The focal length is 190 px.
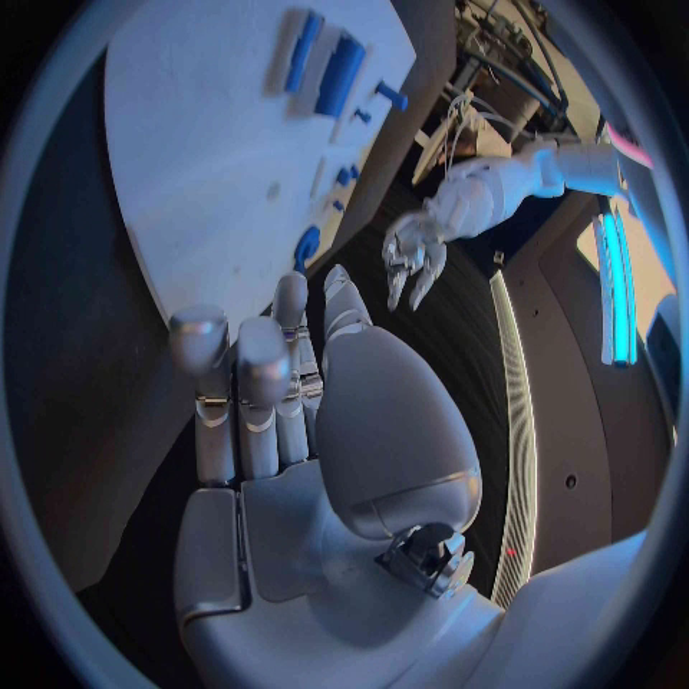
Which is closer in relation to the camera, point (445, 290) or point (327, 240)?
point (327, 240)

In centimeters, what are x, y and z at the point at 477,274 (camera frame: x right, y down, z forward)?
(194.6, -78.0, 225.0)

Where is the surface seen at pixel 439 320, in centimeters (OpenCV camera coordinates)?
(75.3, -13.7, 132.9)

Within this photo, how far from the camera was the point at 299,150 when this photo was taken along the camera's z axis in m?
0.16

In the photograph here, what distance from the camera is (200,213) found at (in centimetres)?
11.2

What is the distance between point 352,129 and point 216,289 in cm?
24.2

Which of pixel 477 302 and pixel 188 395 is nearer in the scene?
pixel 188 395

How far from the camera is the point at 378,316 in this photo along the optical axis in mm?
1019

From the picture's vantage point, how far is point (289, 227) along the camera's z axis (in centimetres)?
24.6

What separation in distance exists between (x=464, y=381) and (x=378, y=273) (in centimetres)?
88.1

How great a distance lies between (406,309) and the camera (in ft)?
3.83

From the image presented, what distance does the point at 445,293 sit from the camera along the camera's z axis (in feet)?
5.03

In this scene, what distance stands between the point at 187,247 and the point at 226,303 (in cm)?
10.2

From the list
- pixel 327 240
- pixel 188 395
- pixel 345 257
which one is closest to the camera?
pixel 188 395

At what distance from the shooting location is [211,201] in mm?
115

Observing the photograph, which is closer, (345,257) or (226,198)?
(226,198)

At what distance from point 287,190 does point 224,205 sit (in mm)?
87

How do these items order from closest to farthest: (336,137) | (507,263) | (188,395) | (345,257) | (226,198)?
1. (226,198)
2. (336,137)
3. (188,395)
4. (345,257)
5. (507,263)

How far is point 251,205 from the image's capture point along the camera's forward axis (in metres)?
0.16

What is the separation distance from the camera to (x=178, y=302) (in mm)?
139

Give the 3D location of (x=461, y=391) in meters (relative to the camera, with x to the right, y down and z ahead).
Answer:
(0.847, 0.265, 1.168)

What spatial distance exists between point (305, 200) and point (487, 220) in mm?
314

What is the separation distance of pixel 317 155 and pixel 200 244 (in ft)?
0.52
